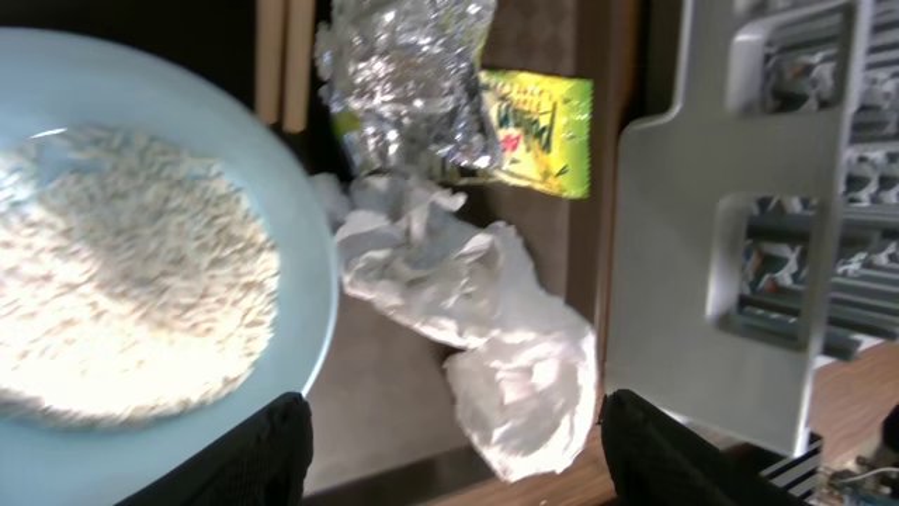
- how far the yellow-green wrapper at column 538, row 104 from gripper fingers
(Unit: m)
- 0.160 m
- For the fingers to point straight at the pale white-blue bowl at column 76, row 82, how much horizontal and vertical travel is needed (m)?
- 0.096 m to the left, then 0.061 m up
- What distance along the pointing axis separates the jaws from the pale white-blue bowl at column 76, row 82 (m)?
- 0.052 m
